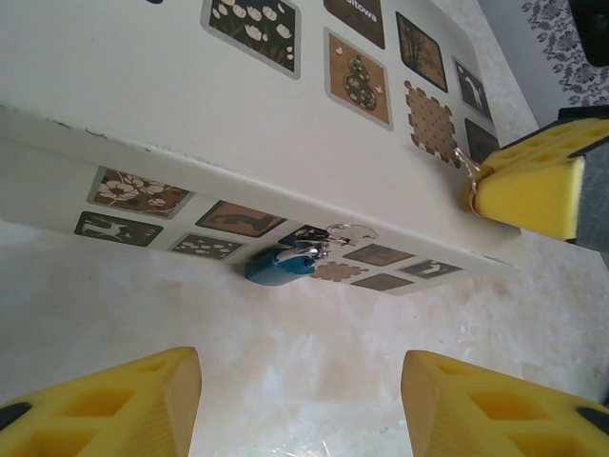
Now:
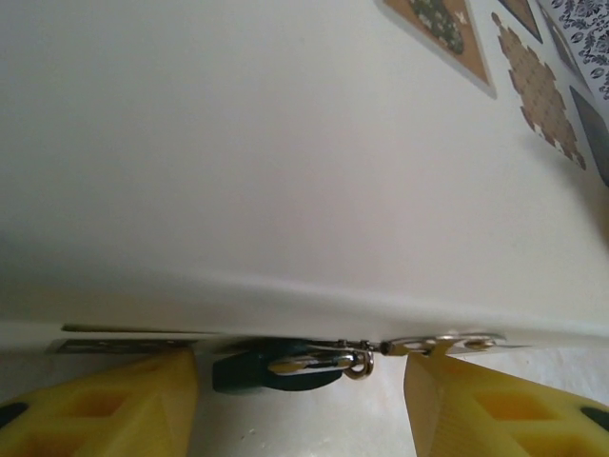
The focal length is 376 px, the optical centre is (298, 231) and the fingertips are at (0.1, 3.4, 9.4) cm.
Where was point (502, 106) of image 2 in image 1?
[397, 134]
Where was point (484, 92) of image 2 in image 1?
[385, 128]
